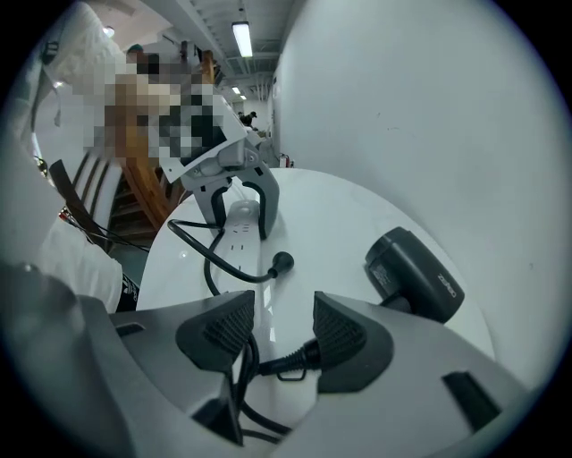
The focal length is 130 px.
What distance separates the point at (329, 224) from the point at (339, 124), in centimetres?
Close to 59.4 centimetres.
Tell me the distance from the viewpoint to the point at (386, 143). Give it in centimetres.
Approximately 31.3 centimetres.
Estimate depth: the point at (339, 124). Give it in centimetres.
The point at (339, 124) sits about 53.3 centimetres away.
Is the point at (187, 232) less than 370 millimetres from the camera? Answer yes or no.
yes
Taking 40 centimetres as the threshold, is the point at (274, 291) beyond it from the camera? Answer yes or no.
no
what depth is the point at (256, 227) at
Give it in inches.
Estimated at 7.6 inches.
